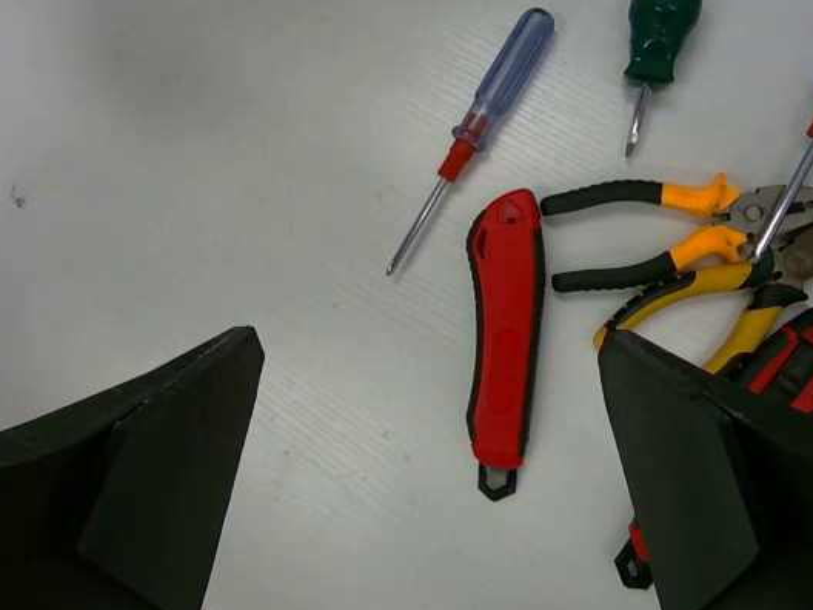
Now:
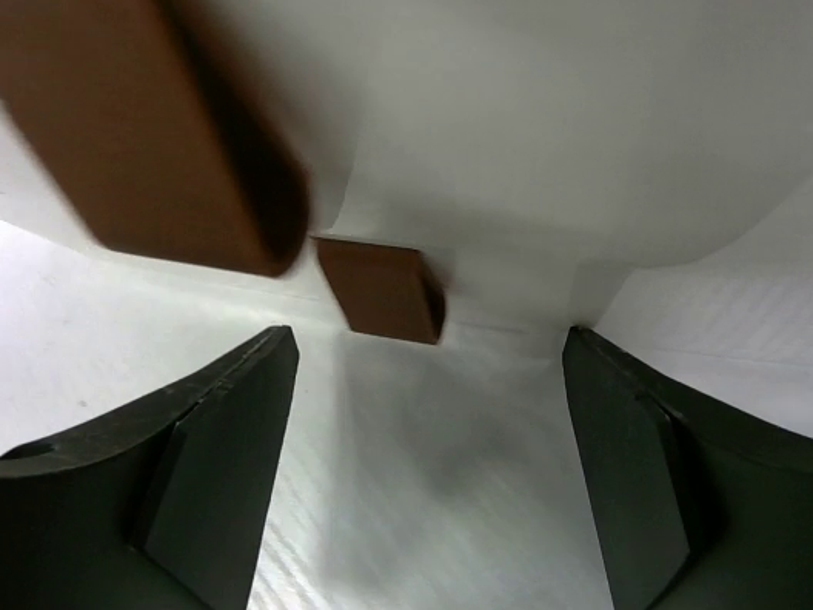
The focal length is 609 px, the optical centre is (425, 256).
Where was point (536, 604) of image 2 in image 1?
[321, 20]
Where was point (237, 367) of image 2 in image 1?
on the gripper
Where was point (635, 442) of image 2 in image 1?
on the gripper
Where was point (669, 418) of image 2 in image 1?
on the gripper
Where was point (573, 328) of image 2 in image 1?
on the gripper
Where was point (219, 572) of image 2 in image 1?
on the gripper
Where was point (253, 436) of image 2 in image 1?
on the gripper
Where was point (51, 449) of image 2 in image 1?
on the gripper
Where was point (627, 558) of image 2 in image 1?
on the gripper
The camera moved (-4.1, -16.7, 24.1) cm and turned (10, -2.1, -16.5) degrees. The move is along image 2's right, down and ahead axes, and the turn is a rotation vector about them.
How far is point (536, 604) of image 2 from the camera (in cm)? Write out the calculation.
Same point in image 1: (321, 20)
Lens distortion: small
Without the rotation = (321, 20) rotated by (-10, 2.1, 16.5) degrees = (401, 120)
Disparity in y = 120 - 604 = -484 px
Pixels from centre = 120 - 256 = -136 px
Depth = (focal length * move down - pixels from centre * move ahead) / disparity = (609 * (-16.7) - (-136) * 24.1) / (-484) = (-10170.3 - (-3277.6)) / (-484) = -6892.7 / (-484) = 14.2 cm
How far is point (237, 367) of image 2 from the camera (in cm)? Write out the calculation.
Same point in image 1: it moves with the camera, so can't triangulate
Depth: about 11.5 cm
